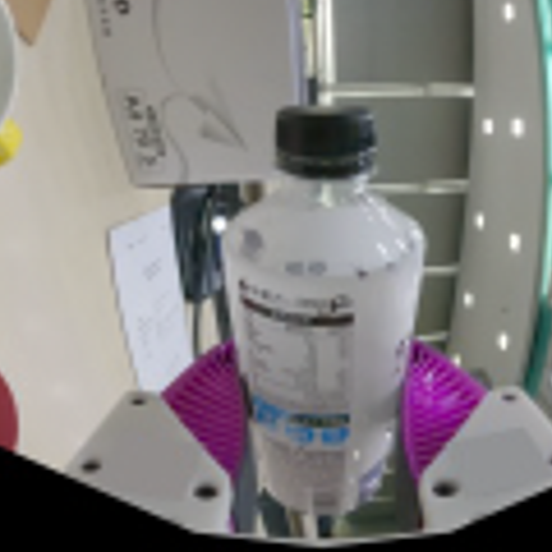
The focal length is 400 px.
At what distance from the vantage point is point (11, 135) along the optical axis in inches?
6.86

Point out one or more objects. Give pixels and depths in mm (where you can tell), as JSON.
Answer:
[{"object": "table", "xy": [62, 246], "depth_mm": 340}, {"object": "box", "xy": [186, 29], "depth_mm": 330}, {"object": "capped water bottle", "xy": [310, 315]}]

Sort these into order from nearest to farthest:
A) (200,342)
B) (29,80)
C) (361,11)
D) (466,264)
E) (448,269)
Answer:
1. (29,80)
2. (200,342)
3. (361,11)
4. (466,264)
5. (448,269)

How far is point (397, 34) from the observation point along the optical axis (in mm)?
4210

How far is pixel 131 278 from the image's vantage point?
48.6cm

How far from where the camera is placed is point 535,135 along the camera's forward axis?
119.19 inches

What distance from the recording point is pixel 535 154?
3.103 m

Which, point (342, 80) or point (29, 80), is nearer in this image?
point (29, 80)

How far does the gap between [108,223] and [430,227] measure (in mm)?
5646

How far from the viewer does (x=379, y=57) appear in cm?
439.3

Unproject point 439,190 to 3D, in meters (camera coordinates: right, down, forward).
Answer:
(2.280, -1.132, 5.211)

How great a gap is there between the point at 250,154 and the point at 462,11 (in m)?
5.314

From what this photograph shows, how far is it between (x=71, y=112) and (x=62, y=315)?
0.193m

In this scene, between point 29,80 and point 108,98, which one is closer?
point 29,80

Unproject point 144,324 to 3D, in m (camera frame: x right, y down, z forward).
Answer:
(-0.176, 0.071, 0.522)

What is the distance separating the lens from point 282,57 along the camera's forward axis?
1.135 feet

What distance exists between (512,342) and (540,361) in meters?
0.444

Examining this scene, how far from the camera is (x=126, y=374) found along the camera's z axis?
45.9 cm
